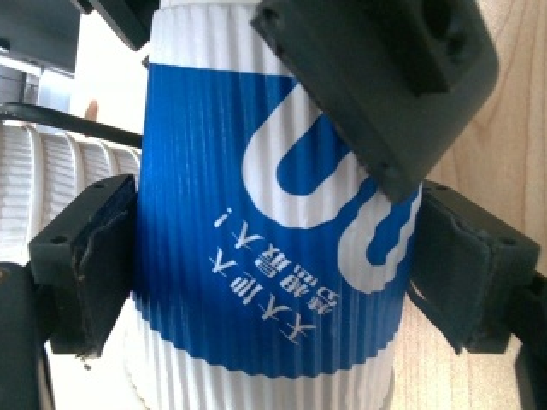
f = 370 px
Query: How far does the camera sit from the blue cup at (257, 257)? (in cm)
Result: 6.0cm
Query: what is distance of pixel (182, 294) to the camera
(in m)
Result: 0.064m
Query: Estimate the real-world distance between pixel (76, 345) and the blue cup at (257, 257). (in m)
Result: 0.037m
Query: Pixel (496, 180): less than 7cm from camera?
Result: no
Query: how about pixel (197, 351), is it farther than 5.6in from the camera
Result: no
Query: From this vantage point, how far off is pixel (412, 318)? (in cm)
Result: 15.1cm
